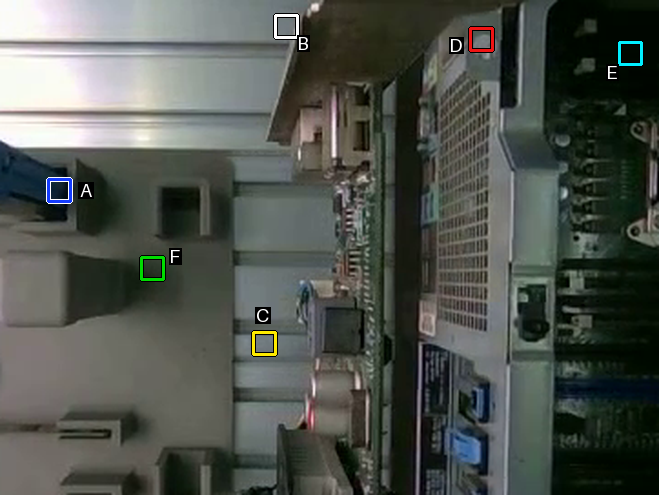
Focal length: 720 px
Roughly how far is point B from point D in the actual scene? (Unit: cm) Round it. 18 centimeters
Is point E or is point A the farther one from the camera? point E
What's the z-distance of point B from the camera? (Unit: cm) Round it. 42 centimeters
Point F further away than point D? yes
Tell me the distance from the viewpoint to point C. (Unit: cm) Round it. 41 centimeters
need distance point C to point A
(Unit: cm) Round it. 14 centimeters
